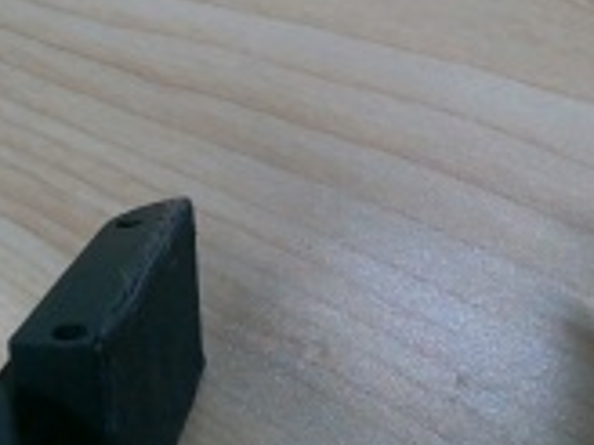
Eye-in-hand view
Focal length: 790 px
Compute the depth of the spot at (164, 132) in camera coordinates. 127 mm.
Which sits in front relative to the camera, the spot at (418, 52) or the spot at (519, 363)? The spot at (519, 363).
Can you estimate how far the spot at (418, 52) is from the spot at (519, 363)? 56 mm.
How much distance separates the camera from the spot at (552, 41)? 132 mm.
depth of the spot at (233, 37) 136 mm.
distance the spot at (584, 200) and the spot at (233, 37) 64 mm.
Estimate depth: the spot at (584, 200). 116 mm.
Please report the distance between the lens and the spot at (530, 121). 124 mm.
